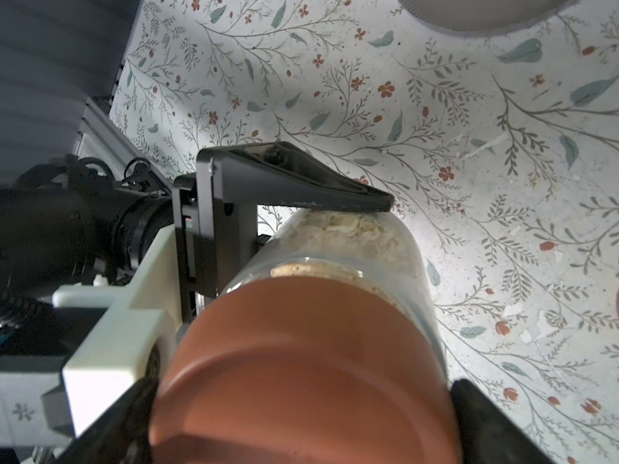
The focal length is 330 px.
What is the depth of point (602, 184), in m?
0.264
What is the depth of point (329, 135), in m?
0.386
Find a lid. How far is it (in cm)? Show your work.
Location: (303, 411)
Endpoints: (158, 392), (448, 392)
Apparent size = 448 - 158 = 290 px
Actual size ≈ 7.0 cm
Depth = focal length * actual size / apparent size = 330 * 7.0 / 290 = 8.0 cm
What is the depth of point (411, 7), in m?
0.310
